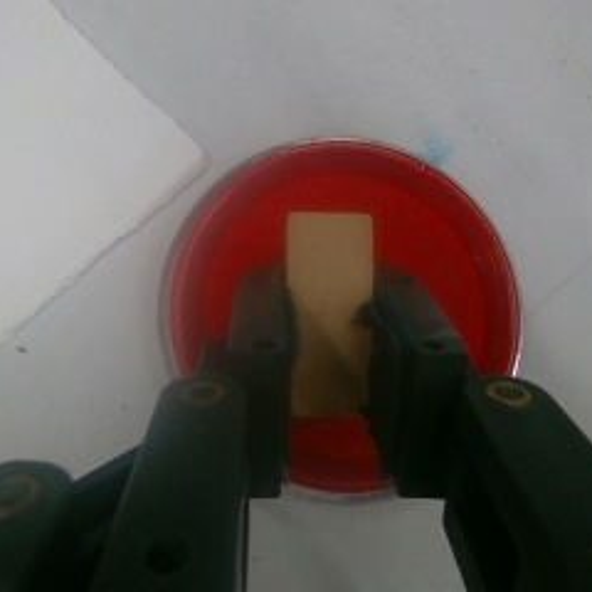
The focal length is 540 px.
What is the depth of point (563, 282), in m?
0.135
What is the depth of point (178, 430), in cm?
6.5
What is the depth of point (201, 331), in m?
0.112
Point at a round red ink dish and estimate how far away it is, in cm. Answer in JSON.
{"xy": [321, 176], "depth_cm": 12.1}
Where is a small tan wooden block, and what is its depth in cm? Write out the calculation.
Pixel: (329, 255)
Edge pixels: (330, 213), (330, 415)
Apparent span = 415 - 213 = 202 px
Physical span: about 3.5 cm
Depth = focal length * physical span / apparent span = 540 * 3.5 / 202 = 9.4 cm
